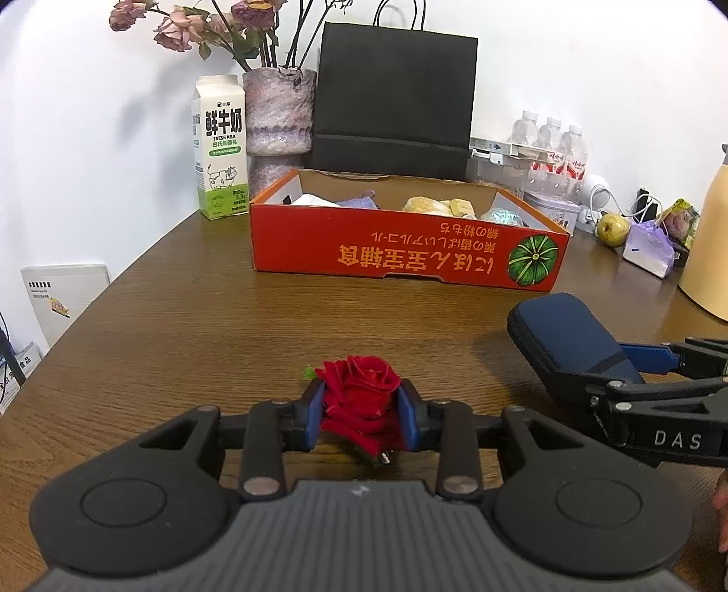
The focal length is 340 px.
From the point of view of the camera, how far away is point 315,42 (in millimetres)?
477

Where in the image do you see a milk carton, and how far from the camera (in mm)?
(221,150), 436 mm

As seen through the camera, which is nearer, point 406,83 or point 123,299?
point 123,299

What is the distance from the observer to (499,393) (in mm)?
202

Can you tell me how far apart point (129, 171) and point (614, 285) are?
91.7 cm

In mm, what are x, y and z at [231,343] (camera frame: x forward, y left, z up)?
(231, 94, -29)

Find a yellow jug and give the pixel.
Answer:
(708, 255)

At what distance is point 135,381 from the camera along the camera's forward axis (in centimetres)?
18.6

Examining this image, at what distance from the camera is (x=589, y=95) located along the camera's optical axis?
0.515 meters

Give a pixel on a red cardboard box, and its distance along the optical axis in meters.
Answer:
(410, 255), 0.314 meters

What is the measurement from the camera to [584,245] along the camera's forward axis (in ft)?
1.699

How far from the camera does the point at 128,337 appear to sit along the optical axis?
22.4 cm

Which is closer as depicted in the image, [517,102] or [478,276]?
[478,276]

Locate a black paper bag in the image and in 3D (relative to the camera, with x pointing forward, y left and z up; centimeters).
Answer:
(394, 100), at (45.7, -5.1, 31.3)

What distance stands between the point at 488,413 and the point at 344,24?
549mm

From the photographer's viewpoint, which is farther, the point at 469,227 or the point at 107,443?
the point at 469,227

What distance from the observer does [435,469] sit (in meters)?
0.153

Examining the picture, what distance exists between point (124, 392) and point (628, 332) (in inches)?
17.53

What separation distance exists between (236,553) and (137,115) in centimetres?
78.2

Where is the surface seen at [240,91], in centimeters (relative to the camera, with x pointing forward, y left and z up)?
(41.2, 18.1, 31.6)

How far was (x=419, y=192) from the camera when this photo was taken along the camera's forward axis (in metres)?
0.493
